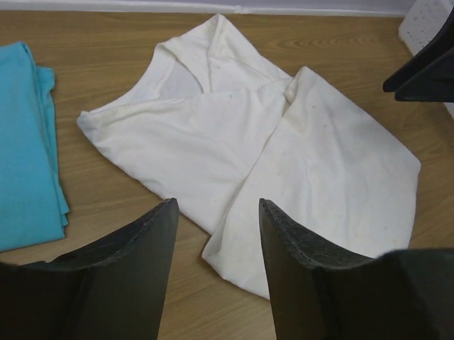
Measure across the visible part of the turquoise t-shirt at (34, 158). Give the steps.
Real size ≈ 18.7 cm
Edges: (34, 62), (34, 244)
Size in pixels = 244 − 62 = 182 px
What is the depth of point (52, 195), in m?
0.261
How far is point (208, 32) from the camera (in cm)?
40.1
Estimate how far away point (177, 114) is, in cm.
33.6
